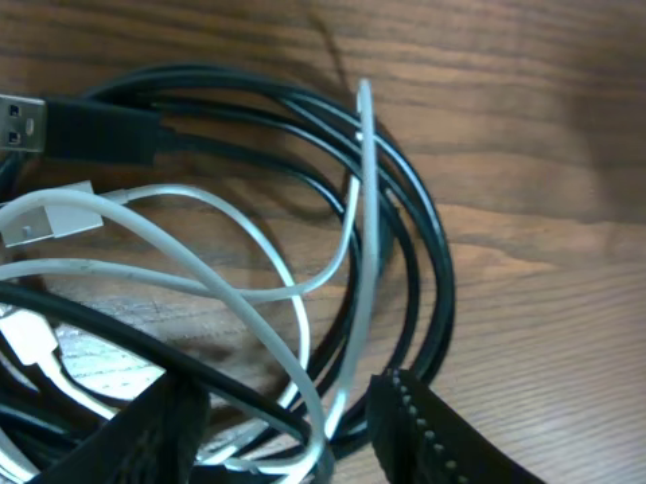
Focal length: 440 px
### Need depth of point (504,92) from the camera. Give it in millimetres. A rough figure will do. Answer in JSON.
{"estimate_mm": 181}

### which is nearer, point (113,379) or point (482,226)
Answer in JSON.
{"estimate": "point (113,379)"}

### Is point (641,235) further away from the camera than point (281,32)? Answer in JSON.
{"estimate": true}

### Distance of point (28,230) from the lens? Give it in millimetres. A rough figure will do. Answer in JSON.
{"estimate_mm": 111}

### If I'm looking through this camera, how far away is point (164,214)? Give it in millimetres. A rough figure will do. Answer in JSON.
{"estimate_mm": 131}

### Compute the norm of the vector from point (482,226) to point (164,214). Give it in millimetres. A rough figure will do. Answer in JSON.
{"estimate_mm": 127}

### Next, the distance between point (113,379) and point (504,92). Give it in millimetres. A rough figure will do. Answer in JSON.
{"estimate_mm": 180}

